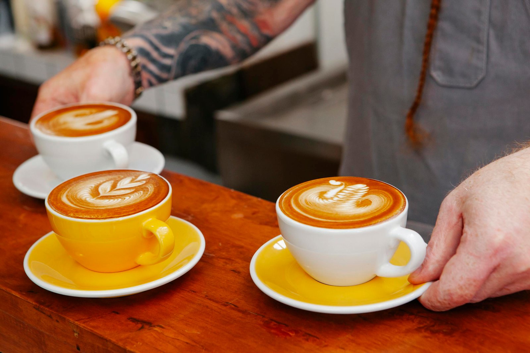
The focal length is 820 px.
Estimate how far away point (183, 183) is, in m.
0.84
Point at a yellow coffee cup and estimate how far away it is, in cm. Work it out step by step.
Position in the image: (117, 237)
Edge pixels: (59, 239), (173, 236)
Size in pixels = sqrt((173 - 59)^2 + (239 - 236)^2) = 114 px
Actual size: about 8.6 cm
Distance from the camera = focal length * actual size / size in pixels = 820 * 8.6 / 114 = 61.9 cm
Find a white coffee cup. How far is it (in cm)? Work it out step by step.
Position in the image: (351, 248)
Edge pixels: (287, 245), (424, 252)
Size in pixels = sqrt((424 - 287)^2 + (252 - 245)^2) = 137 px
Actual size: about 9.9 cm
Distance from the camera = focal length * actual size / size in pixels = 820 * 9.9 / 137 = 59.3 cm
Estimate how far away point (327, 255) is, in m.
0.59
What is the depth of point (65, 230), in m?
0.62
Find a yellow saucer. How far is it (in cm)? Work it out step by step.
Position in the image: (326, 296)
Edge pixels: (250, 272), (418, 296)
Size in pixels = sqrt((418 - 250)^2 + (296 - 272)^2) = 170 px
Actual size: about 12.6 cm
Distance from the camera = focal length * actual size / size in pixels = 820 * 12.6 / 170 = 60.8 cm
